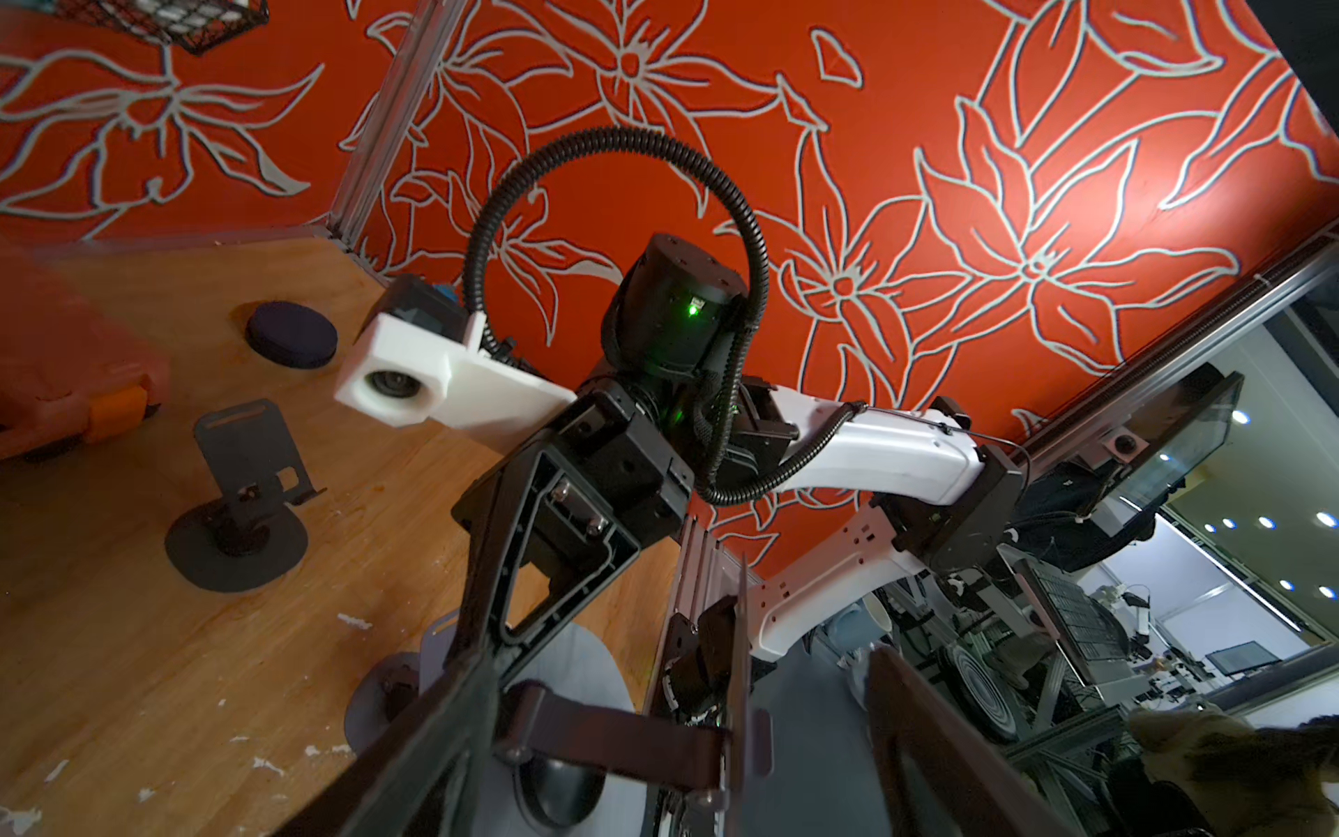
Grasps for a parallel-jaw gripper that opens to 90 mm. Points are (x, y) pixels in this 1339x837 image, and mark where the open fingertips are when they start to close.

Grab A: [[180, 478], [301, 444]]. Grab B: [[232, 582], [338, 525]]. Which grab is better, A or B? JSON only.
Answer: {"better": "A", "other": "misses"}

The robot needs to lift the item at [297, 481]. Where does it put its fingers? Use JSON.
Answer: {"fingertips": [[194, 500], [306, 453]]}

